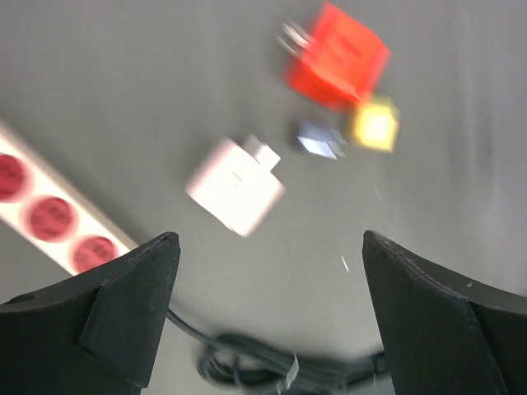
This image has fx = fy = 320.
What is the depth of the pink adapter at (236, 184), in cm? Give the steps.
Actual span ≈ 5.9 cm
Endpoints: (212, 215), (257, 160)
Span in pixels = sqrt((257 - 212)^2 + (215 - 160)^2) = 71 px
Distance = focal length * actual span / span in pixels = 320 * 5.9 / 71 = 26.6 cm
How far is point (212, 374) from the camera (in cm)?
32.7
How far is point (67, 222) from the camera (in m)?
0.257
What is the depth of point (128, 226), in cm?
29.9
